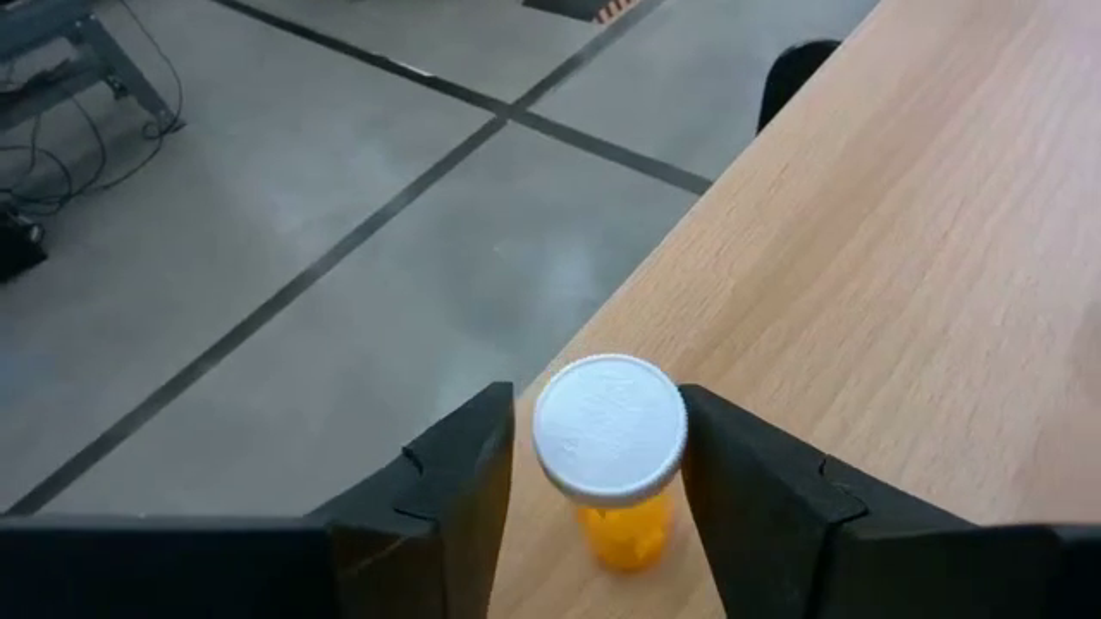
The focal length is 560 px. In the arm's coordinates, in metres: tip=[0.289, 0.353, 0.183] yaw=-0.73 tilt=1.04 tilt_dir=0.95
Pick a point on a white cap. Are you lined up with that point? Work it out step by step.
White cap: pixel (606, 451)
Spot straight below the gripper: (605, 411)
Gap right in the picture ~ 0.001 m
Gap up in the picture ~ -0.016 m
Picture right, in the arm's axes = (cos(yaw), sin(yaw)) = (cos(-0.73), sin(-0.73)) = (0.745, -0.667)
Picture up, in the arm's axes = (-sin(yaw), cos(yaw)) = (0.667, 0.745)
Move = gap right * picture right + gap up * picture up = 0.001 * (0.745, -0.667) + (-0.016) * (0.667, 0.745) = (-0.010, -0.013) m
Target = tip + move = (0.289, 0.353) + (-0.010, -0.013) = (0.279, 0.340) m
Distance to move = sqrt((-0.010)**2 + (-0.013)**2) = 0.016 m
Lined up (within 0.02 m)? 0.016 < 0.02, so yes
